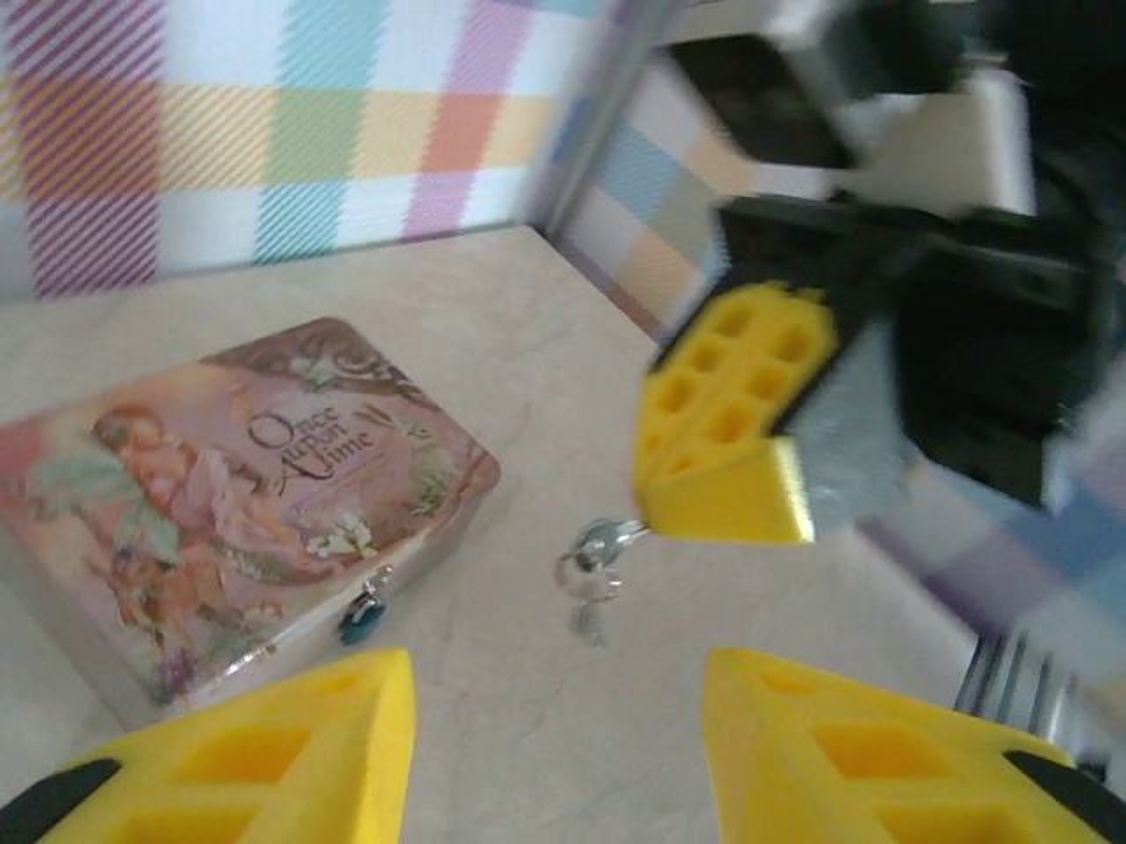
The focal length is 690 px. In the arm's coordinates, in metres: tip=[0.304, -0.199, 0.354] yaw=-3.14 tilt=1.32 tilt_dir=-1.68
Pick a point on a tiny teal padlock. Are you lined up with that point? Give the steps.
Tiny teal padlock: pixel (363, 616)
Spot straight below the gripper: below the picture
Offset right in the picture ≈ 0.001 m
Offset up in the picture ≈ 0.182 m
Picture right, in the arm's axes = (cos(yaw), sin(yaw)) = (cos(-3.14), sin(-3.14)) = (-1.000, -0.002)
Picture up, in the arm's axes = (-sin(yaw), cos(yaw)) = (0.002, -1.000)
Move = offset right × picture right + offset up × picture up = 0.001 × (-1.000, -0.002) + 0.182 × (0.002, -1.000) = (-0.001, -0.182) m
Goal = tip + move = (0.304, -0.199) + (-0.001, -0.182) = (0.303, -0.381) m
Distance to move = √((-0.001)² + (-0.182)²) = 0.182 m
Lined up (within 0.02 m)? 0.182 ≥ 0.02, so no
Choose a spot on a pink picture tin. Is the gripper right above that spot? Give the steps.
Pink picture tin: pixel (212, 493)
Spot straight below the gripper: below the picture
Offset right in the picture ≈ -0.097 m
Offset up in the picture ≈ 0.207 m
Picture right, in the arm's axes = (cos(yaw), sin(yaw)) = (cos(-3.14), sin(-3.14)) = (-1.000, -0.002)
Picture up, in the arm's axes = (-sin(yaw), cos(yaw)) = (0.002, -1.000)
Move = offset right × picture right + offset up × picture up = -0.097 × (-1.000, -0.002) + 0.207 × (0.002, -1.000) = (0.097, -0.207) m
Goal = tip + move = (0.304, -0.199) + (0.097, -0.207) = (0.401, -0.406) m
Distance to move = √(0.097² + (-0.207)²) = 0.229 m
Lined up (within 0.02 m)? 0.229 ≥ 0.02, so no
